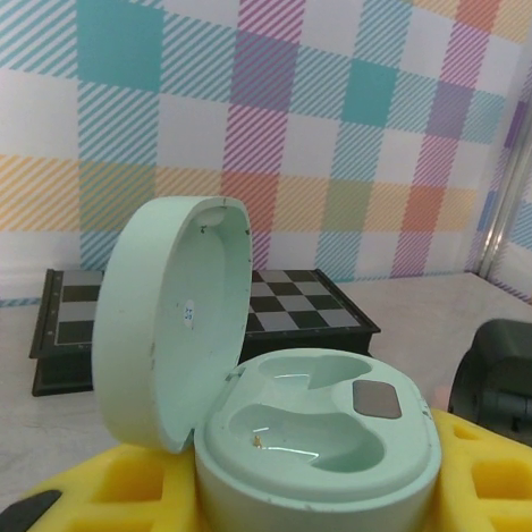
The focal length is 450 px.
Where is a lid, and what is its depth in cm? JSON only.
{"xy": [144, 390], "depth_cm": 5.4}
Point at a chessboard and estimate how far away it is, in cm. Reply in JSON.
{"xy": [297, 306], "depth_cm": 54.9}
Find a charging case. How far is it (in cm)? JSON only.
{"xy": [315, 442], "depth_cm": 6.9}
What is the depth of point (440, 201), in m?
0.847
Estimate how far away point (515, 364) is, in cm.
17.6
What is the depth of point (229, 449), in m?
0.062
